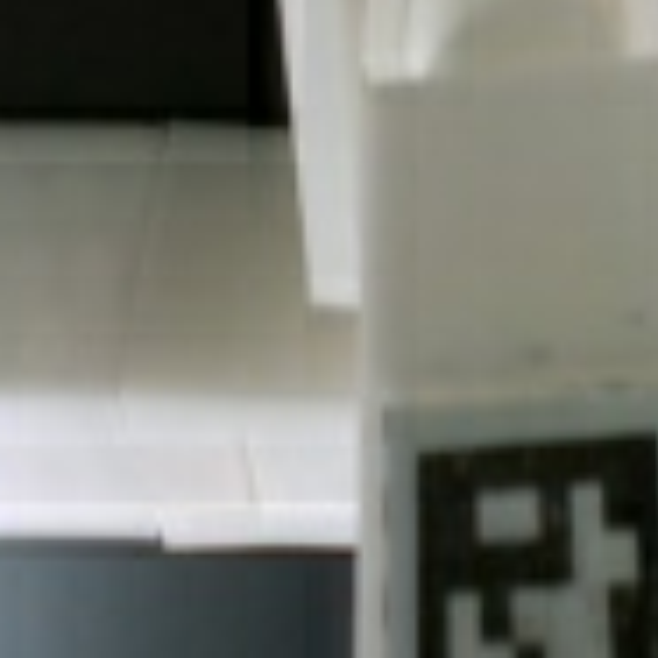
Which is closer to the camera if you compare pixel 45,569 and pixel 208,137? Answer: pixel 208,137
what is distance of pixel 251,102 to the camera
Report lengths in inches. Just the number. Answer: 6.9
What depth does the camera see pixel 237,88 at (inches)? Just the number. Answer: 6.8
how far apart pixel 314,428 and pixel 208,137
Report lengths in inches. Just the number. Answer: 1.4
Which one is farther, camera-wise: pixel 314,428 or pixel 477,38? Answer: pixel 314,428
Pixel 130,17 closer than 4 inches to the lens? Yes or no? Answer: no
